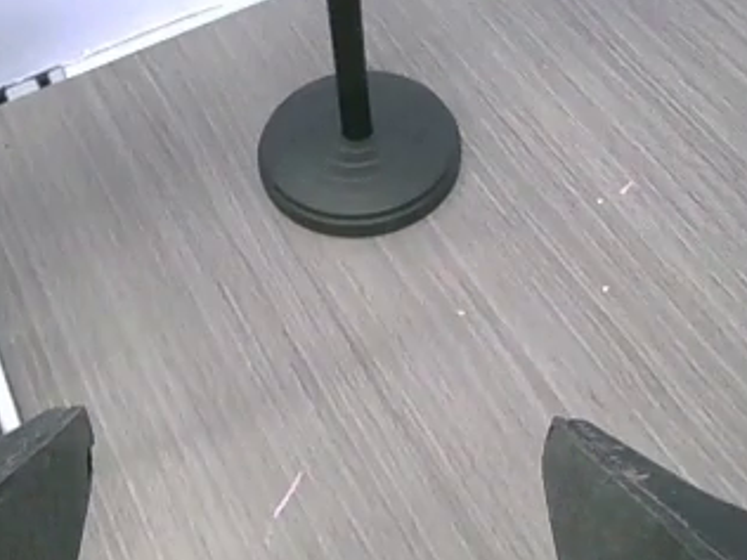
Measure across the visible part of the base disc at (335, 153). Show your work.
Physical size: about 11.0 cm
Opposite edges: (258, 153), (459, 153)
Size in the image = 459 - 258 = 201 px
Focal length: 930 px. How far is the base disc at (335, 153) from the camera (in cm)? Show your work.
Distance = focal length * physical size / size in the image = 930 * 11.0 / 201 = 50.9 cm
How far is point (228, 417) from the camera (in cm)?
44.2
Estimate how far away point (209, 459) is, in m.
0.431
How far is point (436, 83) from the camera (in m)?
0.546
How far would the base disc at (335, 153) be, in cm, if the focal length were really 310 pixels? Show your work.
Distance = focal length * physical size / size in the image = 310 * 11.0 / 201 = 17.0 cm
